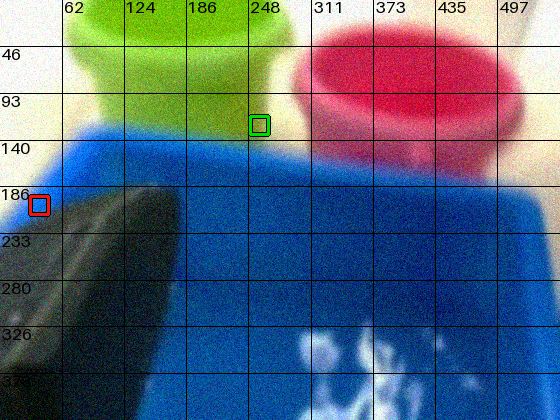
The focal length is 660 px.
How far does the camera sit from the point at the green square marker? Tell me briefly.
Maybe 0.353 meters.

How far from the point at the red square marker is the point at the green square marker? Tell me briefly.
Estimated: 0.142 meters.

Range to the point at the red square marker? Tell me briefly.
Roughly 0.238 meters.

